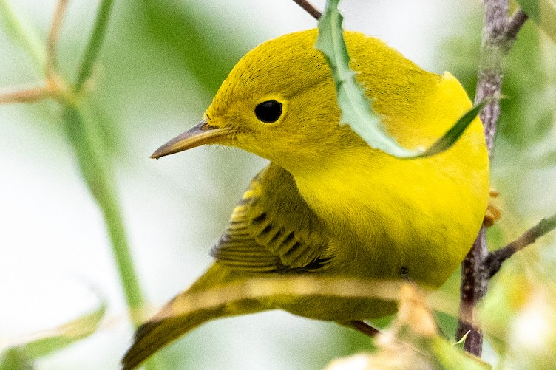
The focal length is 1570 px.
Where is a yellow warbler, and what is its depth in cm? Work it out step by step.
Location: (331, 187)
Edge pixels: (121, 362), (459, 86)
Span in the image = √((459 − 121)² + (362 − 86)²) = 436 px
True span ≈ 9.6 cm
Distance = focal length × true span ÷ span in the image = 1570 × 9.6 ÷ 436 = 34.6 cm
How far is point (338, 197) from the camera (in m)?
0.354
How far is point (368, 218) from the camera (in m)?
0.346
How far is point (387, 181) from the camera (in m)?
0.340
